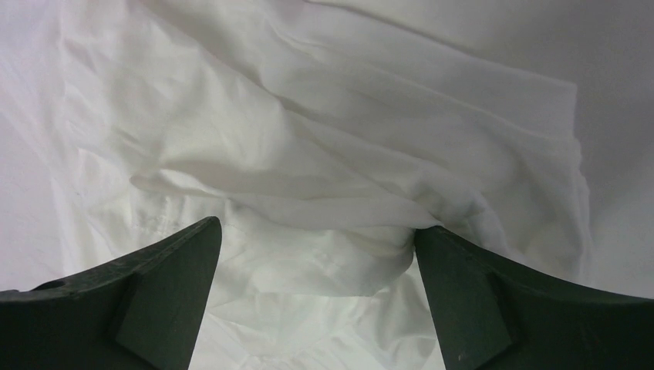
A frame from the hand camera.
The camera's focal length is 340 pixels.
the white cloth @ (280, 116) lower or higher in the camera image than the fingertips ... higher
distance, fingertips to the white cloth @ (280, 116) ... 2 inches
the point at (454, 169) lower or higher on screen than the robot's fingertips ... higher
